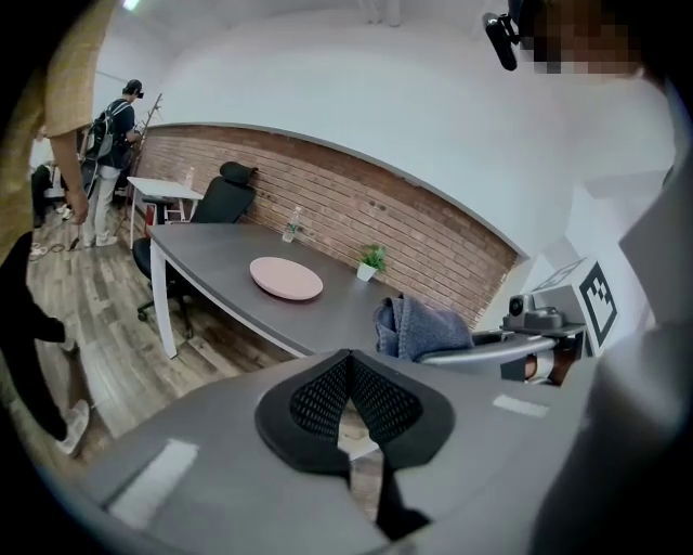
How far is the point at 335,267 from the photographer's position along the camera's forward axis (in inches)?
37.81

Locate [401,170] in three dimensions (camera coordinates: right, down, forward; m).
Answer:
(0.299, -0.591, 0.825)

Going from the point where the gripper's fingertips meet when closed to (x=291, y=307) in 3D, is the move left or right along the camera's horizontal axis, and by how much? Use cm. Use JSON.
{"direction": "left", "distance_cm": 16.9}

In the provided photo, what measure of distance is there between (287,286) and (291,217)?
0.615m

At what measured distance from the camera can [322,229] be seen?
3.566 feet

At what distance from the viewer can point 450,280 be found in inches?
40.96

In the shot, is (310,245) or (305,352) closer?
(305,352)

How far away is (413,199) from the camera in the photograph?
0.965 meters

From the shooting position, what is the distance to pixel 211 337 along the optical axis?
90.4 cm

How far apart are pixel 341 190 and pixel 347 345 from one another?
95.9cm

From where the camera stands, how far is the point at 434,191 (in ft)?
2.810

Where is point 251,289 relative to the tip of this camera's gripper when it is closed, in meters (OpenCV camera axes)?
(-0.281, -0.007, 0.308)

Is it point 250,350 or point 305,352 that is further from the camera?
point 250,350

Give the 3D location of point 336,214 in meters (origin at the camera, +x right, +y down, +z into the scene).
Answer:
(-0.086, -0.398, 1.053)

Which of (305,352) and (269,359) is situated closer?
(305,352)

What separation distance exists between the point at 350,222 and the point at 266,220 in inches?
25.03

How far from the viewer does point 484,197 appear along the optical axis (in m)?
0.769

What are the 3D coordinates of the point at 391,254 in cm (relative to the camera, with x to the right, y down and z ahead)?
(28.2, -12.9, 106.1)

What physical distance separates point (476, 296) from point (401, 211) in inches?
33.26

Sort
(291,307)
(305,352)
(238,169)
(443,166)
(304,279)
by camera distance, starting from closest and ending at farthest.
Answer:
1. (305,352)
2. (291,307)
3. (304,279)
4. (443,166)
5. (238,169)

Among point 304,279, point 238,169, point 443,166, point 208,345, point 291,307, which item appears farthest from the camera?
point 238,169

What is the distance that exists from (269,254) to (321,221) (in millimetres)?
497

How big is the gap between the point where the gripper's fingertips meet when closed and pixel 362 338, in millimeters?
369

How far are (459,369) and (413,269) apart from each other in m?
1.048

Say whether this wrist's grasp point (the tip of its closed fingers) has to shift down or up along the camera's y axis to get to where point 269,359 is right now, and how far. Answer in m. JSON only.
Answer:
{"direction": "down", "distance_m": 0.553}

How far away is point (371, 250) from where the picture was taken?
3.111 ft

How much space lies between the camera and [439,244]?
3.289ft
